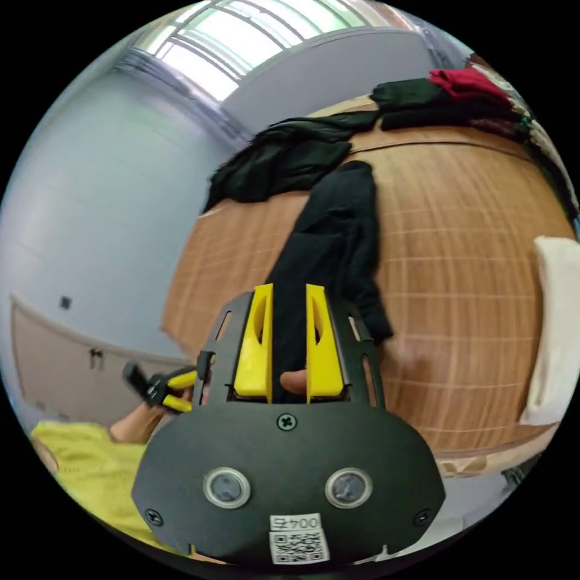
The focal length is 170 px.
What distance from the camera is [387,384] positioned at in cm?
20.5

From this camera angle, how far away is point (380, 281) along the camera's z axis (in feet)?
0.92
